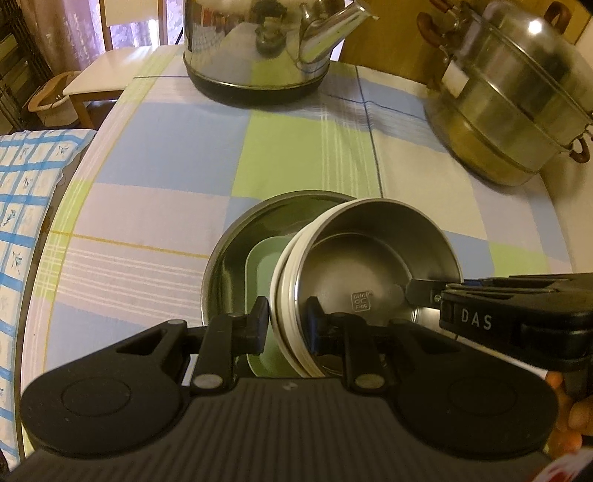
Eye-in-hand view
Query: distance from camera to the spot at pixel (146, 35)? Round it. Answer in a sentence.
Result: Measured from the camera, the spot at pixel (146, 35) is 99 centimeters away.
Query: I'd like the distance from the camera to the wide steel basin at (237, 237). Round it. Answer in a sentence.
Result: The wide steel basin at (237, 237) sits 24 centimeters from the camera.
Query: Depth estimate for the spot at pixel (194, 172), please. Round it. Answer in a sentence.
Result: The z-distance from the camera to the spot at pixel (194, 172) is 29 centimeters.
Query: Check: the spot at pixel (95, 155) nearer than 10 centimeters to camera? Reply YES or NO.
Result: NO
Query: Guess how far the spot at pixel (292, 169) is from the lens. Round it. Answer in a sentence.
Result: The spot at pixel (292, 169) sits 32 centimeters from the camera.
Query: What depth would a depth sensor at the camera report for the spot at pixel (104, 56)? Round it. Answer in a sentence.
Result: The z-distance from the camera to the spot at pixel (104, 56) is 94 centimeters.
Query: In terms of distance to the camera, which is greater: the spot at pixel (192, 458) or the spot at pixel (425, 125)? Answer in a sentence.
Result: When the spot at pixel (192, 458) and the spot at pixel (425, 125) are compared by camera distance, the farther is the spot at pixel (425, 125).
